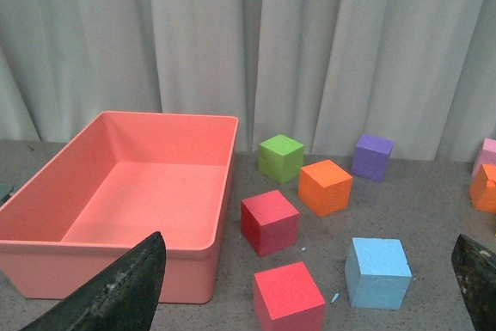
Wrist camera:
wrist cam: the blue block located at <376, 270> above or below the jaws' center line, how far
(Unit: centimetres)
=> 21.4 centimeters down in the tool frame.
I need to know whether the pink cube located at <270, 218> is less than 73 centimeters from the hand's fingertips. Reply YES or NO.
=> YES.
What's the approach-axis offset to the blue block located at <376, 270> from the fingertips in centimetres?
=> 20.8 centimeters from the fingertips.
In image terms, is the orange cube located at <325, 184> left of the end effector? Reply YES or NO.
=> NO.
